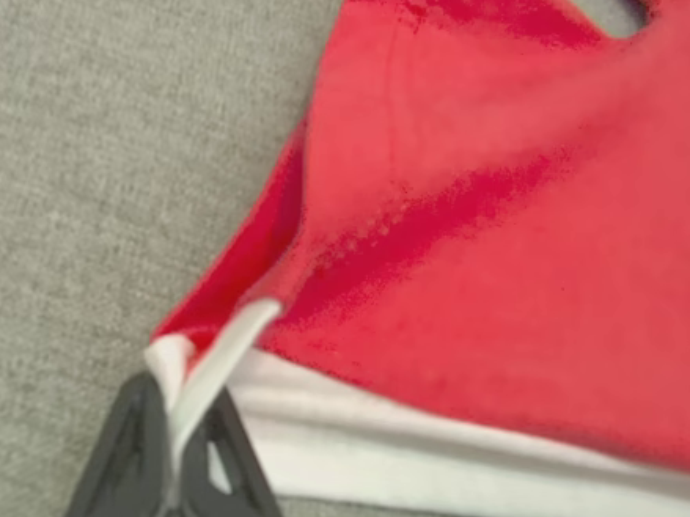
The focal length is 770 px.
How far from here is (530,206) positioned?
160 millimetres

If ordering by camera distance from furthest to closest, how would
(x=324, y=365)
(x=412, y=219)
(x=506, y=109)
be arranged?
(x=506, y=109) > (x=412, y=219) > (x=324, y=365)

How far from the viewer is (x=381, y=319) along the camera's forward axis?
125mm

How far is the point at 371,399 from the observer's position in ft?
0.373

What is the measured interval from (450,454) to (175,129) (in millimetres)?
69

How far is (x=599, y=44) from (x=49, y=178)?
0.149 meters

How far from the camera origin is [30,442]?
0.284 ft

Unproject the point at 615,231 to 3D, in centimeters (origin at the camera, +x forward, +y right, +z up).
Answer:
(16.9, 5.1, 0.4)

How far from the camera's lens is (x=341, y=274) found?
124mm

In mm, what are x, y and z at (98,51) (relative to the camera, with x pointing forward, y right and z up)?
(135, -43, 37)

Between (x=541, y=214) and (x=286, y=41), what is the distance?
6.0 centimetres

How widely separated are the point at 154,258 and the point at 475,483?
0.058 meters

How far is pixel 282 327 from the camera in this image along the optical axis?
11.4cm

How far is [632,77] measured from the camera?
0.666 feet

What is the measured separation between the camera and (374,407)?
0.113 m

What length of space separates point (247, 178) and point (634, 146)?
98 millimetres

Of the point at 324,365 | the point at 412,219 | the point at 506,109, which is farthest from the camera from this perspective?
the point at 506,109

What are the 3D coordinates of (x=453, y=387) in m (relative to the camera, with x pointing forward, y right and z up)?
(0.121, 0.016, -0.020)

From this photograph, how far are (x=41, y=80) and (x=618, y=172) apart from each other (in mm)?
121

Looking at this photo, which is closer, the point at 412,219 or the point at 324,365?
the point at 324,365

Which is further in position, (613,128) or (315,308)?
(613,128)

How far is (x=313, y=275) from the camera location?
119mm
